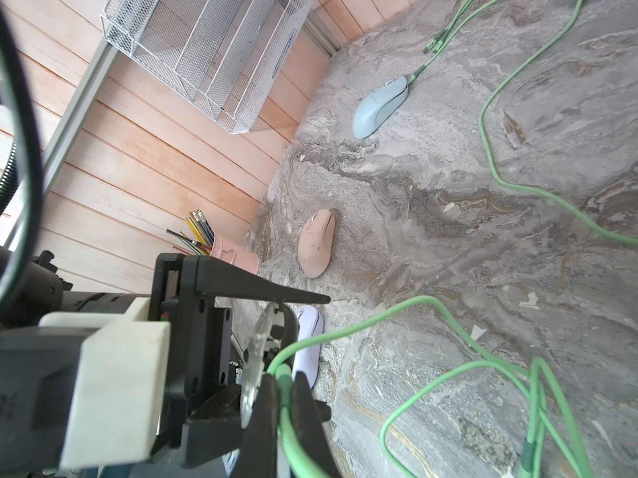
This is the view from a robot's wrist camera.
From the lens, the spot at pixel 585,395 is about 208 millimetres away.
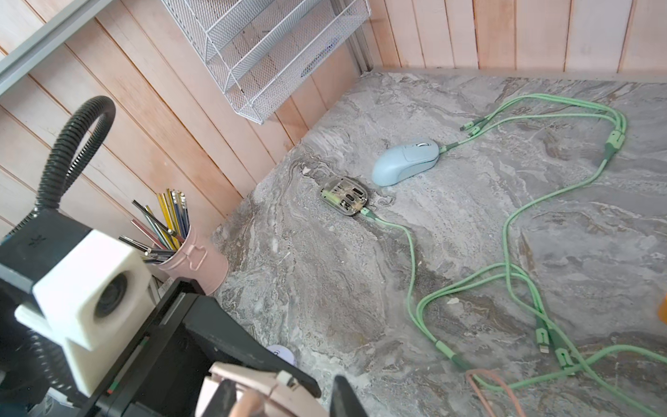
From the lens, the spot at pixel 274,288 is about 517 millimetres away.
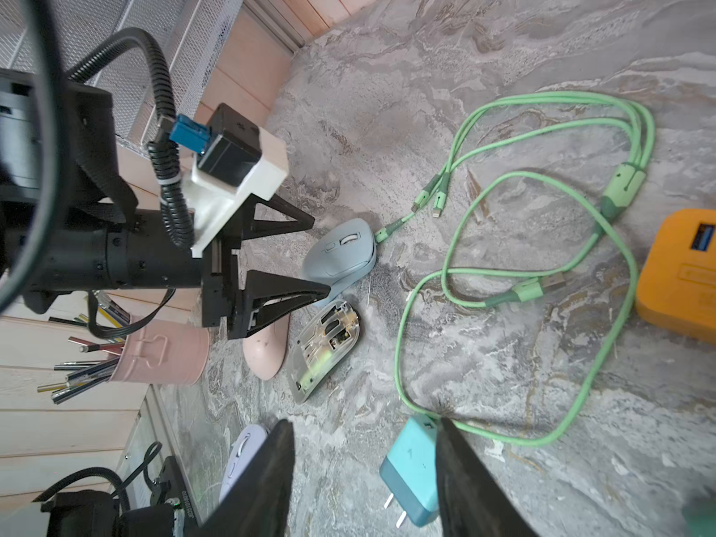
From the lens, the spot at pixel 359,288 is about 310 millimetres away.
